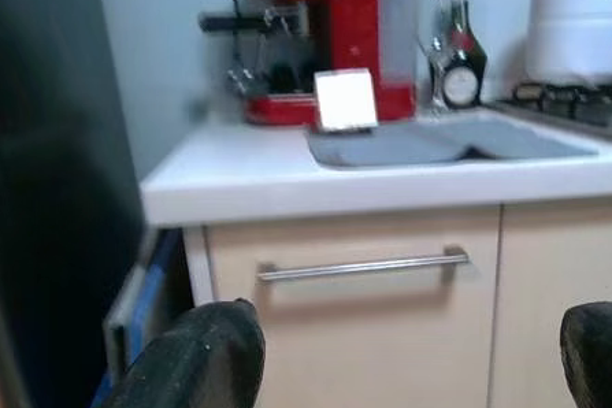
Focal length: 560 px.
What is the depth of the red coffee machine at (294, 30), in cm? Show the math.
Physical span ≈ 32.6 cm
Edges: (203, 30), (415, 30)
Apparent span = 415 - 203 = 212 px
Distance = focal length · physical span / apparent span = 560 · 32.6 / 212 = 86.1 cm
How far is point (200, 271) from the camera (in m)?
0.538
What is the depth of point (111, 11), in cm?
92.5
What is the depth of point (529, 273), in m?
0.602
